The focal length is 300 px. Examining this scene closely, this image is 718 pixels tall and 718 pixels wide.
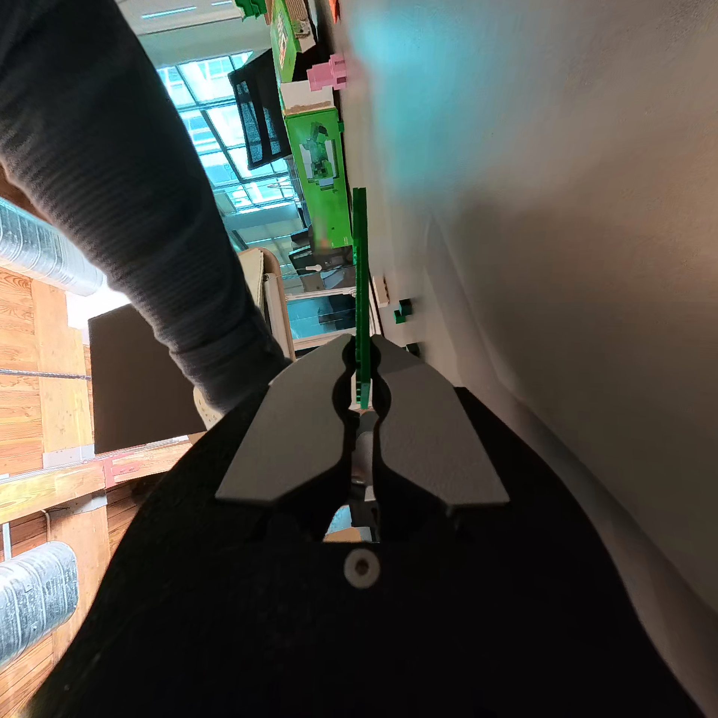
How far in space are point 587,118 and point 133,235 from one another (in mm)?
259

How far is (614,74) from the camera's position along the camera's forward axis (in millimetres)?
50

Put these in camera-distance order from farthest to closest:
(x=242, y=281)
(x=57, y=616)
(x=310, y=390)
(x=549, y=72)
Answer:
1. (x=57, y=616)
2. (x=242, y=281)
3. (x=310, y=390)
4. (x=549, y=72)

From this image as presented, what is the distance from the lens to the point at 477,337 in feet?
0.41

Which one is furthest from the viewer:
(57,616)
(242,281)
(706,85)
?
(57,616)

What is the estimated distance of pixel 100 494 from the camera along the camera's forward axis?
2.57 metres

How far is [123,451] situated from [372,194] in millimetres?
3367

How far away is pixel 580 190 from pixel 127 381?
739mm

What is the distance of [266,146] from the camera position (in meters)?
1.29

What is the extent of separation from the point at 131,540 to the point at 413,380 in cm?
7.9

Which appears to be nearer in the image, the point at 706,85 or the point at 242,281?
the point at 706,85

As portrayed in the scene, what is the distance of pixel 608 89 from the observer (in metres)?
0.05

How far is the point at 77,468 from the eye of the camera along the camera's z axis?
7.349 ft

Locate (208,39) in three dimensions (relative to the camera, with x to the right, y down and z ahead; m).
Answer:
(-1.627, -3.441, 3.248)

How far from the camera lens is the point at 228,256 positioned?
0.22 metres

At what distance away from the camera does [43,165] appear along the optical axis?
0.18 meters

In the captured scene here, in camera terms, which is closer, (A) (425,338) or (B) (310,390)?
(B) (310,390)

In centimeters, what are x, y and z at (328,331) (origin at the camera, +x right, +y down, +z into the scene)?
(-42.9, -38.7, 429.5)

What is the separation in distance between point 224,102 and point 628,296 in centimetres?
565.4

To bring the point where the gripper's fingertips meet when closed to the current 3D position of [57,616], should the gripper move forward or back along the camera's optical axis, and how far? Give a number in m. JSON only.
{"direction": "forward", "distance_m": 1.523}

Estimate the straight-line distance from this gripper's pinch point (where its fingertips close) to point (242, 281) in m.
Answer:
0.14

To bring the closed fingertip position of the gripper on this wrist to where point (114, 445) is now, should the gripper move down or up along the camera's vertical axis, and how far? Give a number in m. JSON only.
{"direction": "down", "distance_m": 0.178}

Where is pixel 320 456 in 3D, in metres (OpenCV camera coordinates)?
(-0.009, 0.024, 0.073)

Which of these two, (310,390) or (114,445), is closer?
(310,390)

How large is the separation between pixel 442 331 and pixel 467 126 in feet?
0.31

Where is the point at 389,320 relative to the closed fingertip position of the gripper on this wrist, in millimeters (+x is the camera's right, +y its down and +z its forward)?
(36, -37, 215)

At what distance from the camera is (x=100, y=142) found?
0.608 ft
